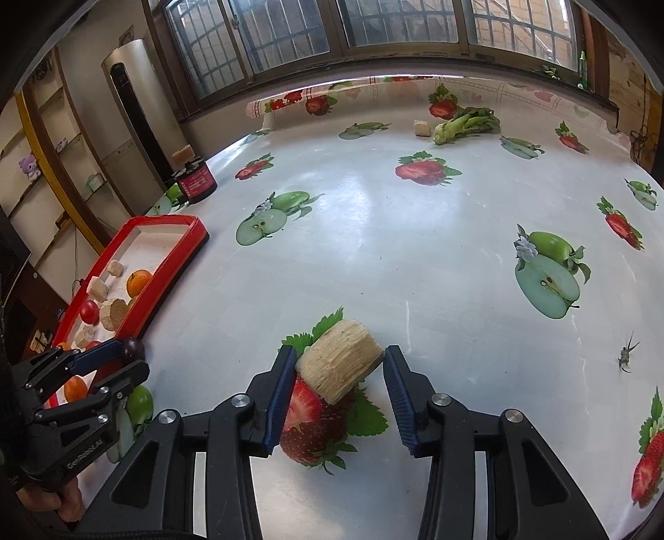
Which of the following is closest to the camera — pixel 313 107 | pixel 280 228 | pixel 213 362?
pixel 213 362

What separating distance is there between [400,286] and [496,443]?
119 millimetres

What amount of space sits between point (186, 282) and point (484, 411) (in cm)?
26.7

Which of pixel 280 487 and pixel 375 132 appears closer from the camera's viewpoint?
pixel 280 487

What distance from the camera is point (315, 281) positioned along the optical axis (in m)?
0.185

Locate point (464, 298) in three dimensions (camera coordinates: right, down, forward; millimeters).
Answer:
(81, 8, 150)

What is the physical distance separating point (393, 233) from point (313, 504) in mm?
195

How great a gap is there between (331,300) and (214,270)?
0.417ft

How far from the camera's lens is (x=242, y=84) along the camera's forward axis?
3.991ft

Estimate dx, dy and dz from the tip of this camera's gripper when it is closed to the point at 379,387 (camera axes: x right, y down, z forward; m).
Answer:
(0.021, 0.018, 0.000)

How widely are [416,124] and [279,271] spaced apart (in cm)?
30.1

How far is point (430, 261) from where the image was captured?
0.174 metres

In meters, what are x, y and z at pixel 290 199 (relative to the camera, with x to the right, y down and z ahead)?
(-0.054, -0.097, 0.271)

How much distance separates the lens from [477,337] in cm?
13.2

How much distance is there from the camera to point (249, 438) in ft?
0.211

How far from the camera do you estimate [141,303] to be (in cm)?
18.6

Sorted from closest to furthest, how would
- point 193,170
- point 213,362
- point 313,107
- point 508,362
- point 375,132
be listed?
point 508,362 < point 213,362 < point 193,170 < point 375,132 < point 313,107

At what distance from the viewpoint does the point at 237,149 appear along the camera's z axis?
1.504ft

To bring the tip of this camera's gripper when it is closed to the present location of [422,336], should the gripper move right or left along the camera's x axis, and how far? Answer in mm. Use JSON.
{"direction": "right", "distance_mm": 48}

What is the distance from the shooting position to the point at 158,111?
3.738ft

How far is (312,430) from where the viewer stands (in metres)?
0.121

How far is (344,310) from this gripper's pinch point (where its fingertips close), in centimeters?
4.1

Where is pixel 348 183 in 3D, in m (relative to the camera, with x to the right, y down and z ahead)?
(0.010, -0.112, 0.264)

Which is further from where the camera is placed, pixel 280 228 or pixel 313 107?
pixel 313 107

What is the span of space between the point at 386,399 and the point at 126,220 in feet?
7.453

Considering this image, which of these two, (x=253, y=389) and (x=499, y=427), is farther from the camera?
(x=253, y=389)

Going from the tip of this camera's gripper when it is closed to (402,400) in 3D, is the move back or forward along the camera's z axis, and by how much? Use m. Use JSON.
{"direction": "back", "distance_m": 0.045}
